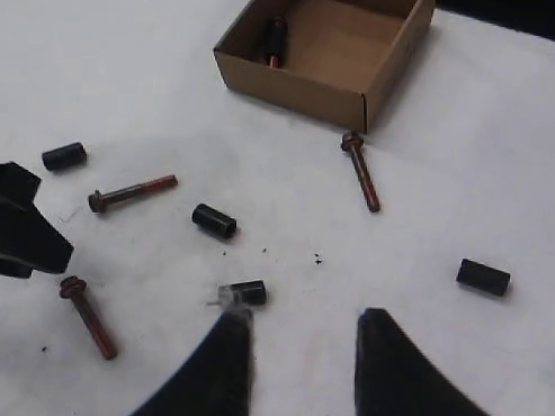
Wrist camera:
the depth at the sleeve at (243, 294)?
About 41.9 cm
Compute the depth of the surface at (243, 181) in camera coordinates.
About 48.2 cm
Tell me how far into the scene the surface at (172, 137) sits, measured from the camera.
About 51.9 cm
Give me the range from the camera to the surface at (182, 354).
About 41.5 cm
